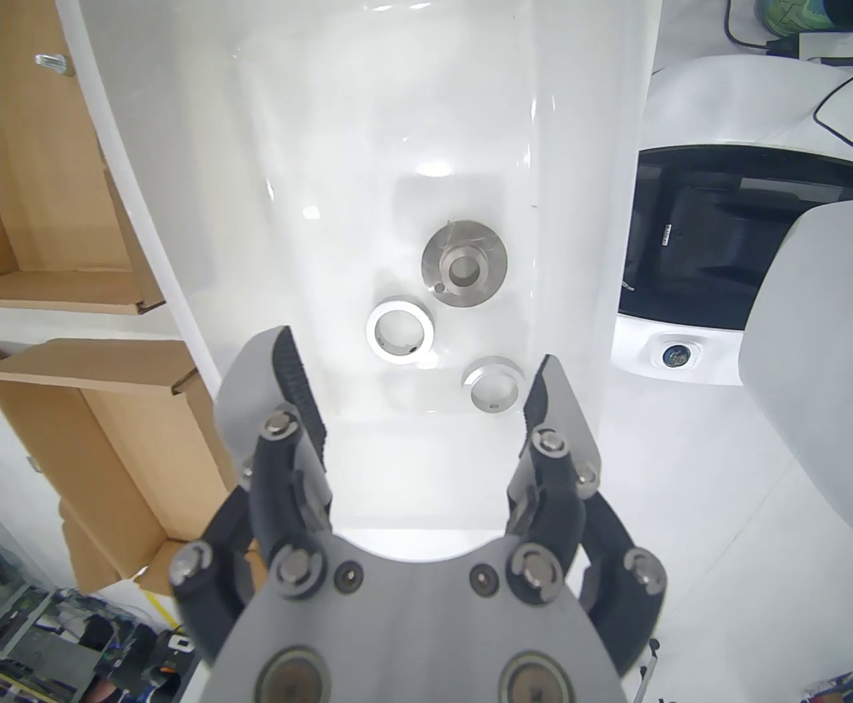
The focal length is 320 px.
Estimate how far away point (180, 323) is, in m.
0.256
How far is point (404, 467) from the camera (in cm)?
31.0
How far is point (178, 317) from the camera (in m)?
0.254
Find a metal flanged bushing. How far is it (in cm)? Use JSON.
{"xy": [463, 262], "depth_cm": 20.9}
